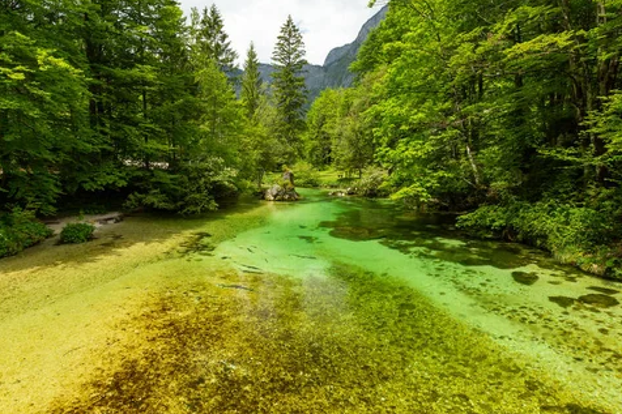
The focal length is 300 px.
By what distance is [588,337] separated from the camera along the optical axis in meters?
4.72

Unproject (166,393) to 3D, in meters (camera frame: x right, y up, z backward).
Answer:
(-1.54, -1.98, -3.06)

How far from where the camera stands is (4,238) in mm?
6988

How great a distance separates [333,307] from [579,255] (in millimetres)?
6358

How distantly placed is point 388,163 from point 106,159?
14.8 meters

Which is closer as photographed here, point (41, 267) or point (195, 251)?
point (41, 267)

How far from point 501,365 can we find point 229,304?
407 cm

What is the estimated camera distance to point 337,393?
328 cm

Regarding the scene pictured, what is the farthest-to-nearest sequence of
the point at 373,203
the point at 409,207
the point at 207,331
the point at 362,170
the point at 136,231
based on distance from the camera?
the point at 362,170, the point at 373,203, the point at 409,207, the point at 136,231, the point at 207,331

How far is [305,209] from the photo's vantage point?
1809 centimetres

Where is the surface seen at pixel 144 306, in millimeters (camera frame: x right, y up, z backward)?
(-2908, -1723, -5005)

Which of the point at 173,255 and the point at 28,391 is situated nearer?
the point at 28,391

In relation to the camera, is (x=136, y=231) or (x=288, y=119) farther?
(x=288, y=119)

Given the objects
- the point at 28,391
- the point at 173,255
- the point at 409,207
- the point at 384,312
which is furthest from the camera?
the point at 409,207

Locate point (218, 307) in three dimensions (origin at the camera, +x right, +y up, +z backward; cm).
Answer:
(-164, -177, -519)

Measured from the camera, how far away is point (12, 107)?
21.6ft

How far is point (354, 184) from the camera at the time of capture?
26.5 m

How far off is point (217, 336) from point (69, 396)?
178cm

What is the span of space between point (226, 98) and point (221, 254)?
1205cm

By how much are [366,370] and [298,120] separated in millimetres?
41358

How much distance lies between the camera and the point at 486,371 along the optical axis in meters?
3.88

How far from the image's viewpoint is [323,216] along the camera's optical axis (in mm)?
15955

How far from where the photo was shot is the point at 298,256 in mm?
8717
